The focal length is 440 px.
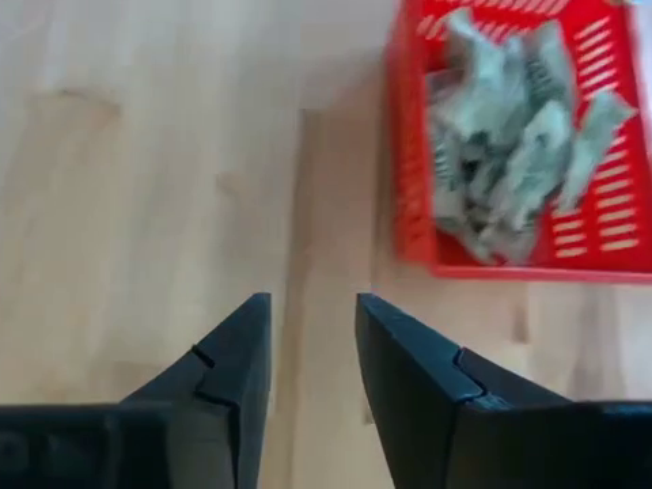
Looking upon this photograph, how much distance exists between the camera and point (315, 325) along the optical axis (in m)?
0.213

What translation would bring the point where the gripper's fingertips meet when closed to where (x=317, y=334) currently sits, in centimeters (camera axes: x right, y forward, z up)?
(-0.4, 10.3, -2.5)

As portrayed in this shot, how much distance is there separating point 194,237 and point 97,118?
0.075 meters

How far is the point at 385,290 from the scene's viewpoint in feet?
0.739

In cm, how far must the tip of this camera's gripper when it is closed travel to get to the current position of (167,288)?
11.4

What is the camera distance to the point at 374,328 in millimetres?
94

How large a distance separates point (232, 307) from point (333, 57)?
0.474ft

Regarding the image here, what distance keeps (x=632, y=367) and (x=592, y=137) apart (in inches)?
5.10

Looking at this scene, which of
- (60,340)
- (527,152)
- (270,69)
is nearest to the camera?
(60,340)

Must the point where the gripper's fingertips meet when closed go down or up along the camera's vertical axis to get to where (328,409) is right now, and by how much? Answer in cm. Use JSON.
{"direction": "down", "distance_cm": 5.9}

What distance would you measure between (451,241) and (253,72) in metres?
0.134

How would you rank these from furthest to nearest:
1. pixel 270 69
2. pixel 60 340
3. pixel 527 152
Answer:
pixel 270 69
pixel 527 152
pixel 60 340

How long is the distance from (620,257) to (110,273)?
0.233m

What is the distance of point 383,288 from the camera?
22.5cm

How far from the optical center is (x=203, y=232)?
207 mm

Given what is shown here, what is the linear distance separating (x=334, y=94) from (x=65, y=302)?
6.63 inches

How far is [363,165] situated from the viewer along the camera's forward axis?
0.234 meters

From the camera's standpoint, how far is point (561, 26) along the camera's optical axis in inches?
9.60

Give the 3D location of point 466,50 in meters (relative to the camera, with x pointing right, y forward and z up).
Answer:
(0.064, 0.210, 0.089)

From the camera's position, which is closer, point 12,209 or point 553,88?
point 12,209

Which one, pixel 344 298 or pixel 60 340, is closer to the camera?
pixel 60 340

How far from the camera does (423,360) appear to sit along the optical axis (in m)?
0.074

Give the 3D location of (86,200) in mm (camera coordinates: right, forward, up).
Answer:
(-112, 195, 21)

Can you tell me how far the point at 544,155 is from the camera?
208 mm

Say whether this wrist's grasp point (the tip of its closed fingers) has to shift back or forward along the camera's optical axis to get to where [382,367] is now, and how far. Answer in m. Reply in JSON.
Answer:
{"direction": "back", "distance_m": 0.020}

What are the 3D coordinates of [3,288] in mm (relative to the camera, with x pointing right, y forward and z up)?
(-142, 180, -19)

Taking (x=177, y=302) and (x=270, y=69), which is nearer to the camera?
(x=177, y=302)
